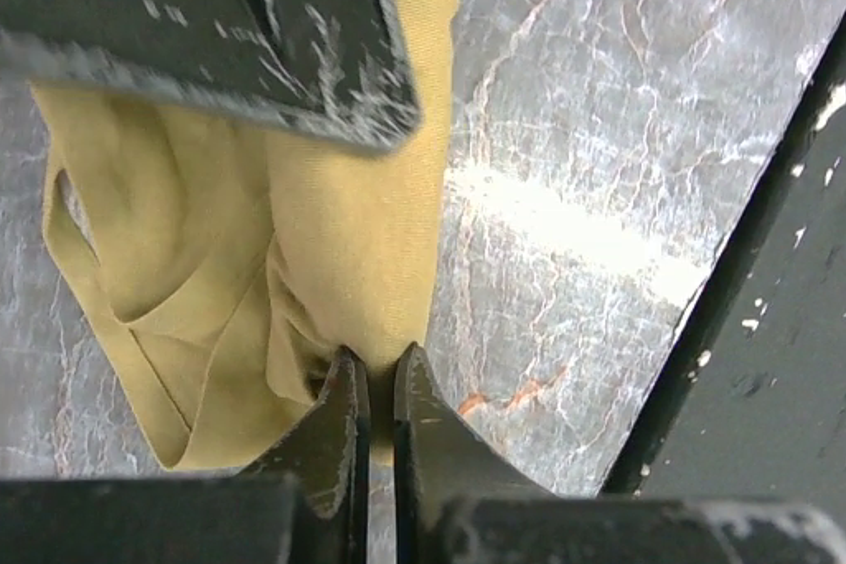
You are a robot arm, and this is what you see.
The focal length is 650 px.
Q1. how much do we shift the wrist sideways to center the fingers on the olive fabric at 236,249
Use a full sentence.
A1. The left-right offset of the olive fabric at 236,249 with respect to the end effector is 36 millimetres left.

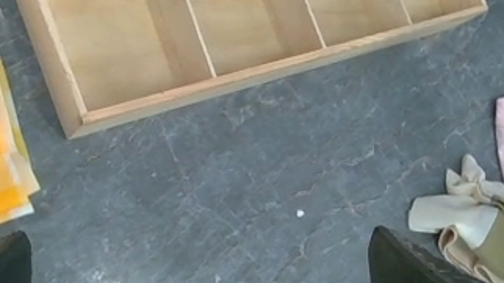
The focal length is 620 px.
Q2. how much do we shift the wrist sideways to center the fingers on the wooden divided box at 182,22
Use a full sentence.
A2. The left-right offset of the wooden divided box at 182,22 with respect to the end effector is 16 millimetres left.

